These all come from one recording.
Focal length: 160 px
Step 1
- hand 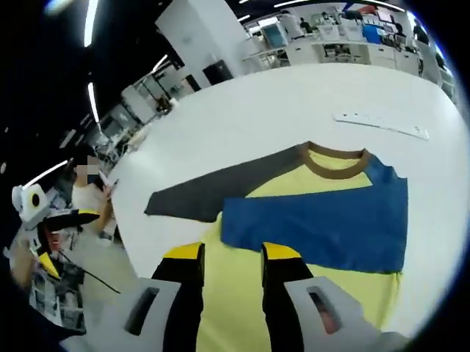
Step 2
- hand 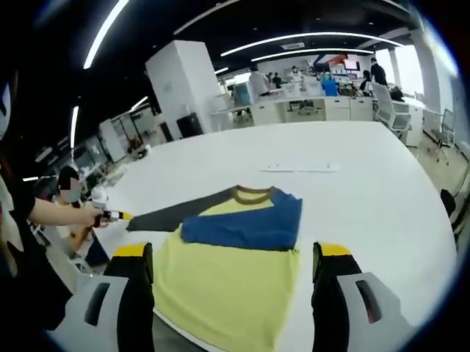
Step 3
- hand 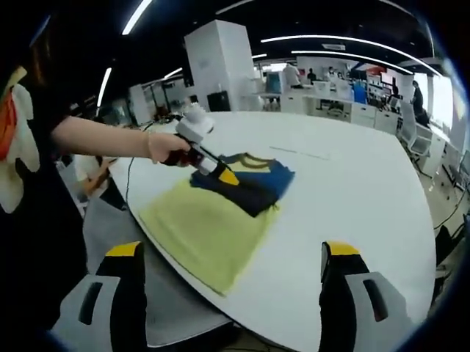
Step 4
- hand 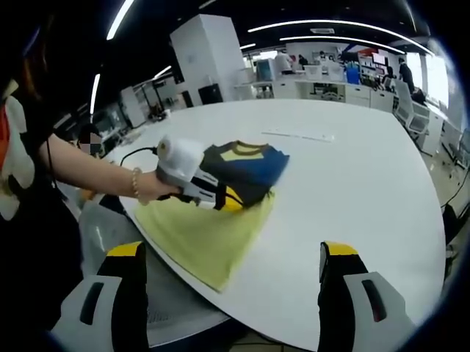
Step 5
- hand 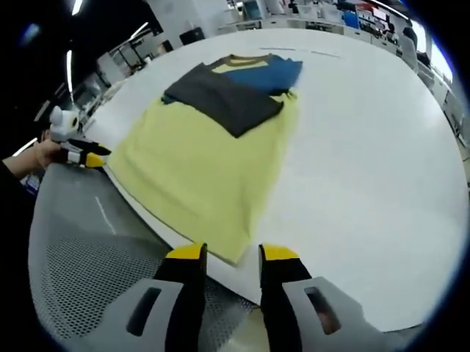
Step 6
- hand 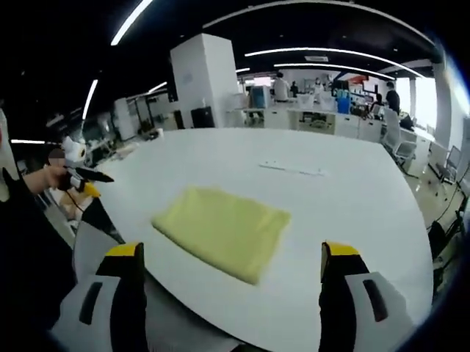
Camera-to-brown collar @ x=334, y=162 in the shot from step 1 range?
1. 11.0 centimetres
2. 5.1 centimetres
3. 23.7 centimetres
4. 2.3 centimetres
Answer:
3.
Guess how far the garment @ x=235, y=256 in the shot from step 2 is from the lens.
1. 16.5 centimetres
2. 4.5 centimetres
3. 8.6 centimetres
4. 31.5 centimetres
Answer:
4.
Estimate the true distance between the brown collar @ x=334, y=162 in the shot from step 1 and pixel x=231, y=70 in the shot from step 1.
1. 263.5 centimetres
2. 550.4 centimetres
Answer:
1.
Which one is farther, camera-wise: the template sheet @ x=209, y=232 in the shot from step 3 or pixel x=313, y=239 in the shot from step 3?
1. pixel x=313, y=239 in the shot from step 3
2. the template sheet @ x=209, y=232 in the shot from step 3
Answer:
2.
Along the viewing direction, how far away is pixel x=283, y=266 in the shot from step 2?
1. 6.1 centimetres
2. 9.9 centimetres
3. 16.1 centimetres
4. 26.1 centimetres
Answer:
4.
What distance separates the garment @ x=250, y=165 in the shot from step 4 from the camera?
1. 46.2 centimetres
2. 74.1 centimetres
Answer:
1.
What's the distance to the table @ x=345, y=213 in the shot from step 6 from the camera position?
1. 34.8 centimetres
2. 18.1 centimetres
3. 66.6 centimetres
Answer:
1.
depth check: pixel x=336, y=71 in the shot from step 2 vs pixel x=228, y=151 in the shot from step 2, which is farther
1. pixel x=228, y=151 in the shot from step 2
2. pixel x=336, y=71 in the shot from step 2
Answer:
2.
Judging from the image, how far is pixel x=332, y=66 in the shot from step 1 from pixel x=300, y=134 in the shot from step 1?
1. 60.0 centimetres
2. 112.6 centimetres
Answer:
1.
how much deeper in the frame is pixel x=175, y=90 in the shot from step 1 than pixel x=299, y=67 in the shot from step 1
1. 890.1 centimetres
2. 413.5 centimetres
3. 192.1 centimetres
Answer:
2.
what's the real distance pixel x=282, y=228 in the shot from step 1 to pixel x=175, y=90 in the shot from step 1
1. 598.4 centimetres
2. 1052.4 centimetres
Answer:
1.
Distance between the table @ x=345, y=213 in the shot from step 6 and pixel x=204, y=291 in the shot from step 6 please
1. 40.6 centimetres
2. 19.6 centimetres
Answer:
1.
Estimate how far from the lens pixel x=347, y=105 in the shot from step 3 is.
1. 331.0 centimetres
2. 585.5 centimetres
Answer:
1.
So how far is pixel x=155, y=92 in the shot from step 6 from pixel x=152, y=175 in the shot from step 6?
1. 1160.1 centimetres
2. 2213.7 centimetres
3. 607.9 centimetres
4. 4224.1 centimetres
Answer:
3.
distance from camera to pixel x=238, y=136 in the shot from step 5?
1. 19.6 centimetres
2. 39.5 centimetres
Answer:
1.
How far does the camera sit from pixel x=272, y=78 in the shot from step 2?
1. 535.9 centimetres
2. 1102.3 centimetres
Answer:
1.
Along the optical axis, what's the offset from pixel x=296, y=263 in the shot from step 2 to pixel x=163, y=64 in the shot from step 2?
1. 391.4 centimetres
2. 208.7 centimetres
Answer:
2.
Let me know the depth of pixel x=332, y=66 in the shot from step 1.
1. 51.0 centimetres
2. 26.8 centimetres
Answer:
1.
